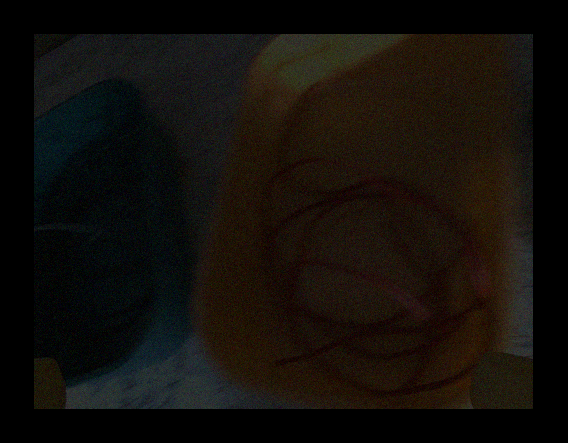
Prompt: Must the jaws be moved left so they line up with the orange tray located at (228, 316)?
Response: yes

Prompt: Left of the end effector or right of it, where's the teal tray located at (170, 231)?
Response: left

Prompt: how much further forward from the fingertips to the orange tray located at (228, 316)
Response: approximately 13.9 centimetres

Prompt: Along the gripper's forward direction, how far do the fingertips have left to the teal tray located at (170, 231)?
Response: approximately 20.2 centimetres

